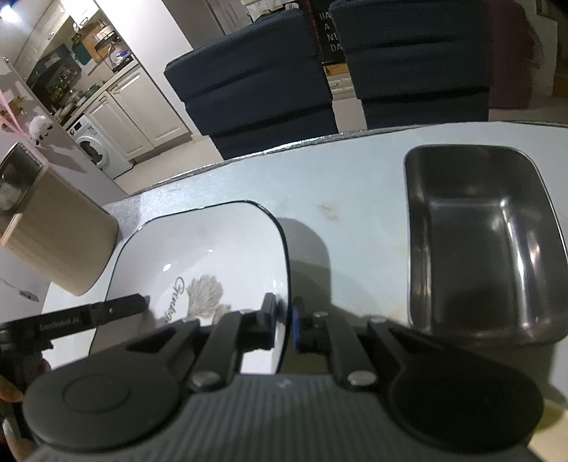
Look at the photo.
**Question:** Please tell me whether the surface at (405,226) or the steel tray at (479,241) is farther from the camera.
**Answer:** The surface at (405,226)

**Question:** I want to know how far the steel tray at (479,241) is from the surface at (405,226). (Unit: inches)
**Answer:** 2.7 in

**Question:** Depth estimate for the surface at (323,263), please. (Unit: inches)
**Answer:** 8.9 in

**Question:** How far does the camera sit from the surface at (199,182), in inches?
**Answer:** 14.1 in

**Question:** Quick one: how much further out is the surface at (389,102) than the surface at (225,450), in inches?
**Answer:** 21.9 in

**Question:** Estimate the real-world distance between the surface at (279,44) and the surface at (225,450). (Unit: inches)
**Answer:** 26.9 in

